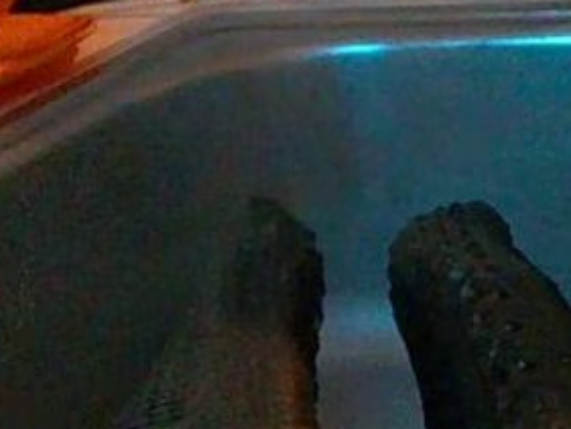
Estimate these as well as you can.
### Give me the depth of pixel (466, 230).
9.2 cm

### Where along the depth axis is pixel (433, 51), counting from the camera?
37.1 cm

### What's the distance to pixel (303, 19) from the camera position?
41.7 cm

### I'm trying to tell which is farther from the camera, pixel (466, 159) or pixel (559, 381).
pixel (466, 159)

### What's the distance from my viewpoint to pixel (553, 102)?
35.6 cm

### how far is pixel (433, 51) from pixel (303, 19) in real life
7.9 cm

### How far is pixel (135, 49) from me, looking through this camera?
42.2 cm

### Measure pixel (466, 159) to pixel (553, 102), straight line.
4.8 cm

